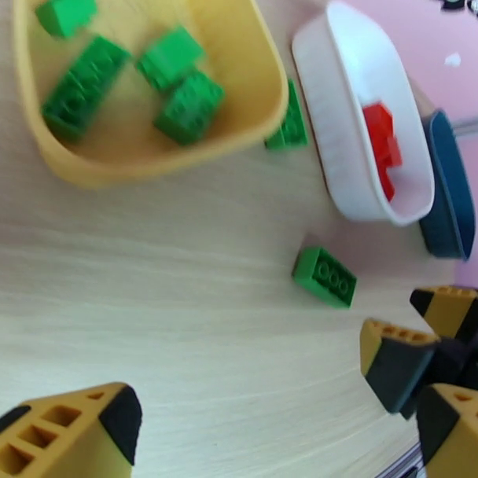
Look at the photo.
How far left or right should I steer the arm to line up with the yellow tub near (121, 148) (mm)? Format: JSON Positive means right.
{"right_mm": -98}
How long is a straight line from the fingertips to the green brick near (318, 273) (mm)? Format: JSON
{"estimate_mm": 187}
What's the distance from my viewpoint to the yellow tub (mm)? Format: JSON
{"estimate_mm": 182}
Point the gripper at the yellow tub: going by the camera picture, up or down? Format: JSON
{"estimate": "up"}
